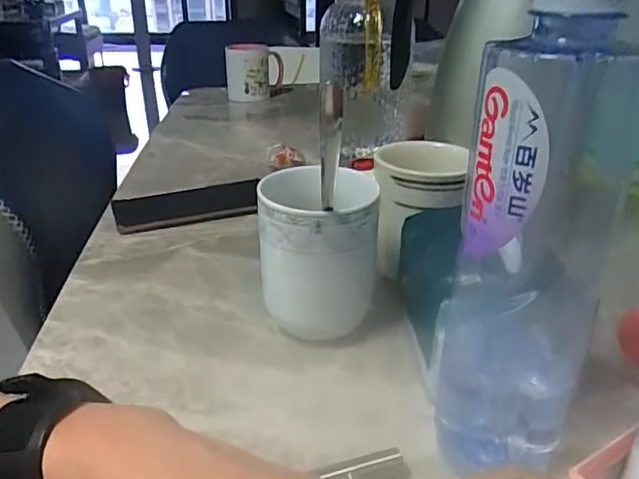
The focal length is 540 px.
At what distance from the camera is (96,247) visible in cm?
48.7

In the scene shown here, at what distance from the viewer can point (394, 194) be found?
0.40 meters

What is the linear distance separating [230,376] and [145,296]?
4.92 inches

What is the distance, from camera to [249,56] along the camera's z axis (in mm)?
1033

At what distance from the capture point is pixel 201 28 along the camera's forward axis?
1.60 metres

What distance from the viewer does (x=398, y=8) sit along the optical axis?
19.54 inches

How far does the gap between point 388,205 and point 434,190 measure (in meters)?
0.04

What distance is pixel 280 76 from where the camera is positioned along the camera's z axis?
3.747ft

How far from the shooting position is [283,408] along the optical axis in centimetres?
31.3

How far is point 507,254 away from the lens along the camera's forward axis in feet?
0.97

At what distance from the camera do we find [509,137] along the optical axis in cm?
19.6

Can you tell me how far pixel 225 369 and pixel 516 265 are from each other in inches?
7.35

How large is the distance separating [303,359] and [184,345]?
3.29 inches

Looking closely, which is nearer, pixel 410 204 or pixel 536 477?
pixel 536 477

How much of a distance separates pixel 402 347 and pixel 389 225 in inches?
3.76

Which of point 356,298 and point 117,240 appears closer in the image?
point 356,298

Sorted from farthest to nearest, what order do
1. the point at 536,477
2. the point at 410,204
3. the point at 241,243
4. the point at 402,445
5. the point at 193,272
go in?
the point at 241,243, the point at 193,272, the point at 410,204, the point at 402,445, the point at 536,477

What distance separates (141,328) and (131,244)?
0.14 meters

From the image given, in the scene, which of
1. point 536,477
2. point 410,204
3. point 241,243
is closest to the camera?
point 536,477

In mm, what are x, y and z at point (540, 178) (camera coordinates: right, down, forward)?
(80, -22, 196)

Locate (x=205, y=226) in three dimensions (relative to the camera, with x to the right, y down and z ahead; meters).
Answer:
(-0.113, -0.013, 0.532)

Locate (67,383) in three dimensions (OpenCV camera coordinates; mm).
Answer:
(-107, 62, 230)

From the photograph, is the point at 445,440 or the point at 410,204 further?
the point at 410,204
